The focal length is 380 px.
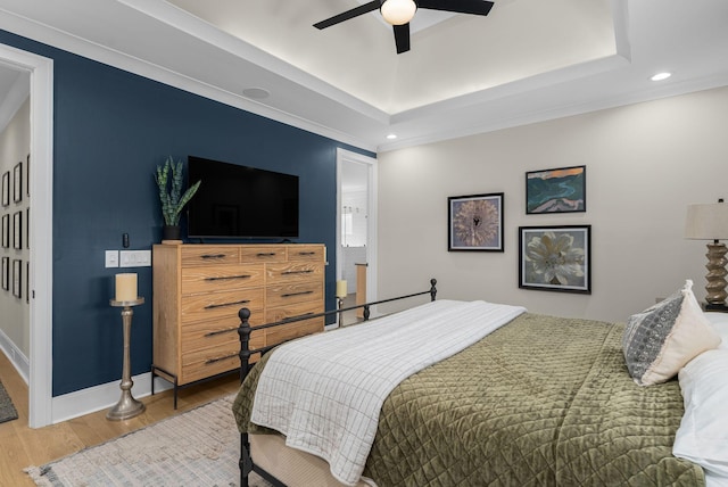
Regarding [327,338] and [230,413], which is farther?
[230,413]

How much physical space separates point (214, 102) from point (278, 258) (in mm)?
1518

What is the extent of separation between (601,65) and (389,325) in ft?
9.01

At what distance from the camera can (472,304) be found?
2705 mm

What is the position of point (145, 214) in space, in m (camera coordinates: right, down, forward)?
(-1.71, -0.23, 2.95)

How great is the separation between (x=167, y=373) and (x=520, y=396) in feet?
8.39

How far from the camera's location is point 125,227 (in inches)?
112

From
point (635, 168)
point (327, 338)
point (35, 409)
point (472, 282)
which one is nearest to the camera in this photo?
point (327, 338)

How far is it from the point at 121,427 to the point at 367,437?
2.05 m

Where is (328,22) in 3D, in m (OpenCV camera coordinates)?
(-0.23, -1.44, 2.46)

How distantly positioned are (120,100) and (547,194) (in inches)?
154

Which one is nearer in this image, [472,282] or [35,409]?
[35,409]

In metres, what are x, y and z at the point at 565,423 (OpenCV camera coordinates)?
(0.58, 0.52, 1.08)

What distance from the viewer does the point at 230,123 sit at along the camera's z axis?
11.6ft

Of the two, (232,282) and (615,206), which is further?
(615,206)

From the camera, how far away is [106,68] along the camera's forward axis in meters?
2.73

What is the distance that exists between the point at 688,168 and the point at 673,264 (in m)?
0.83

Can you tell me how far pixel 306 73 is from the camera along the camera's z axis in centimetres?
332

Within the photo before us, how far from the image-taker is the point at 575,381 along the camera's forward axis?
142cm

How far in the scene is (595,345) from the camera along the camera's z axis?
1.92 metres

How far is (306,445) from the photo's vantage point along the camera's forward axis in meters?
1.44

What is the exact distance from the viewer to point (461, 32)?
11.3ft

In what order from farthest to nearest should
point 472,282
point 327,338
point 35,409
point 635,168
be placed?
point 472,282 > point 635,168 > point 35,409 > point 327,338
